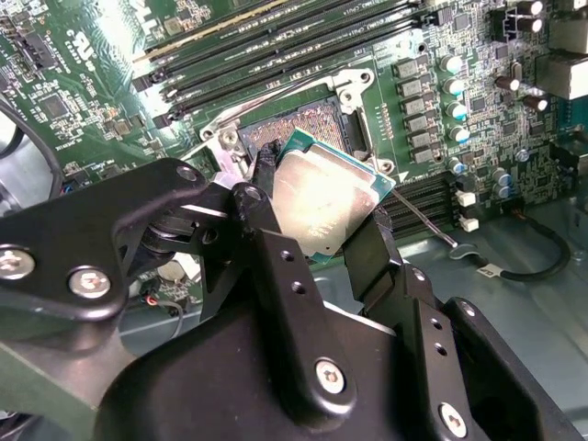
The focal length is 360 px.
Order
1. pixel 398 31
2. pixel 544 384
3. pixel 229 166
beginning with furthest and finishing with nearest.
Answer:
pixel 229 166 → pixel 398 31 → pixel 544 384

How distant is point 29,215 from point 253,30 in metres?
0.150

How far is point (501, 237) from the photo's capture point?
233mm

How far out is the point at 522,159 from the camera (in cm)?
22.3

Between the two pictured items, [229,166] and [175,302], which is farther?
[175,302]

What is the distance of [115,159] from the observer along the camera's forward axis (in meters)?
0.218

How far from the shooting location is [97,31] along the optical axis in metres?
0.183

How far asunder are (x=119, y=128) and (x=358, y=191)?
145 millimetres

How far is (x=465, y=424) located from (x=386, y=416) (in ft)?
0.048

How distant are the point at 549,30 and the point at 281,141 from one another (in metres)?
0.151

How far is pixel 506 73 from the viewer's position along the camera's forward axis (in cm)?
19.8

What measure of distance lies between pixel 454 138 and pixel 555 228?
0.086 m

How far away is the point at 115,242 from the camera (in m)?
0.074

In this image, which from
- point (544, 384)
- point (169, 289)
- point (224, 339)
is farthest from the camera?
point (169, 289)

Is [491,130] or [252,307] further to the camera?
[491,130]

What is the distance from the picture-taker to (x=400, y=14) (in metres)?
0.180

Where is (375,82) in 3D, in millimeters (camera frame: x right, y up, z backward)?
(45, 75, -199)

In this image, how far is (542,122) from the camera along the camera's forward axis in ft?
0.698

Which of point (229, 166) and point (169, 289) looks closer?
point (229, 166)

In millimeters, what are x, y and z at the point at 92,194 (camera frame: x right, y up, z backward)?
(-45, 5, -82)

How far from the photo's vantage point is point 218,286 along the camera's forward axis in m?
0.110

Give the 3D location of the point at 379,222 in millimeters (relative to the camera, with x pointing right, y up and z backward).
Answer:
(34, -2, -143)

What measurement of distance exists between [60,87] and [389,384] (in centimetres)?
21.8
